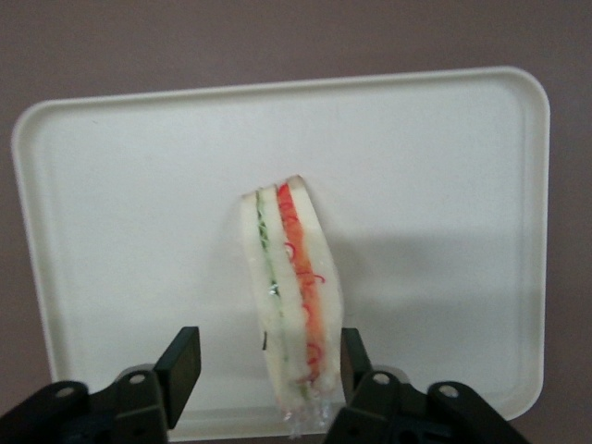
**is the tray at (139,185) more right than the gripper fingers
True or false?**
false

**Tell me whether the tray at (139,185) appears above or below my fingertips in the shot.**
above

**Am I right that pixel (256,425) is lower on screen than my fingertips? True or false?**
true

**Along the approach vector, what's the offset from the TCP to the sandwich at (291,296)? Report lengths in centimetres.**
4.3 cm

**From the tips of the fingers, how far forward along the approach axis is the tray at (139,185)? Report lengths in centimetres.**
11.5 cm

